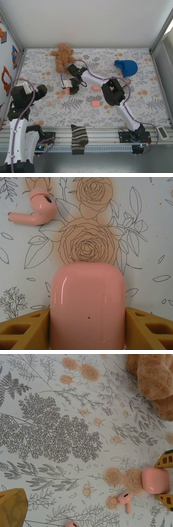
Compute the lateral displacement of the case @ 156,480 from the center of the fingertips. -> That's 7.9 centimeters right.
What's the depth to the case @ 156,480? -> The camera is 30.3 centimeters from the case @ 156,480.
